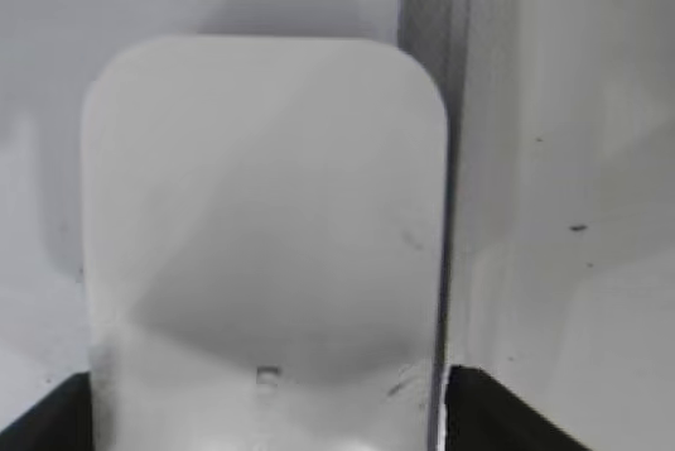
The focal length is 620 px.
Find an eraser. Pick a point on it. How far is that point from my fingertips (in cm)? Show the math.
Where the fingertips would meet: pixel (274, 409), depth ≈ 12.1 cm
Eraser: pixel (264, 228), depth ≈ 10.4 cm
Forward = object depth - fingertip depth = 10.4 - 12.1 = -1.7 cm
Right of the fingertips ≈ -0.2 cm
Down from the fingertips ≈ -3.4 cm
Distance = √(forward² + right² + down²) = √((-1.7)² + (-0.2)² + (-3.4)²) = 3.8 cm
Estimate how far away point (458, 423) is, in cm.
11.1
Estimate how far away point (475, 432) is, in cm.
10.4
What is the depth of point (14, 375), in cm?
14.1
